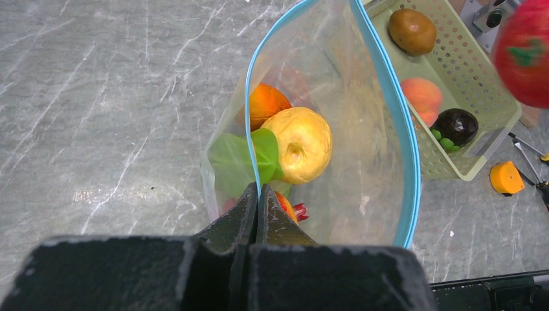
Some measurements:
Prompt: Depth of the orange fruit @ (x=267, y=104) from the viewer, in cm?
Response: 26

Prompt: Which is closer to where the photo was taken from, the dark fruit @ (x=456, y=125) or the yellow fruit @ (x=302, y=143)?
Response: yellow fruit

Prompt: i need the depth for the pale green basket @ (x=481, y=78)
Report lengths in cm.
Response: 48

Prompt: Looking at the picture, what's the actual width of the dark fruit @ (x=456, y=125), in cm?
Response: 6

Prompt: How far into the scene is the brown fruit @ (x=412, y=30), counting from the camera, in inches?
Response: 18

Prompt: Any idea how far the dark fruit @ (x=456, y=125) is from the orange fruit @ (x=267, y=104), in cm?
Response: 35

